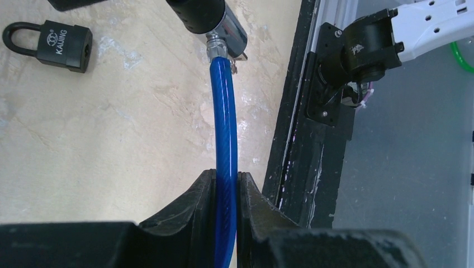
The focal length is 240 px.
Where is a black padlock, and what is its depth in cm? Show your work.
Location: (65, 42)
Endpoints: (42, 62), (52, 21)
Span in the image = √((52 - 42)² + (62 - 21)²) = 42 px
True span ≈ 5.3 cm
Distance from the camera = focal length × true span / span in the image = 240 × 5.3 / 42 = 30.3 cm
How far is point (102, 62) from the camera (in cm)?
32.9
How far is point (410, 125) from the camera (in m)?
0.533
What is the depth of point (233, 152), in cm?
13.0
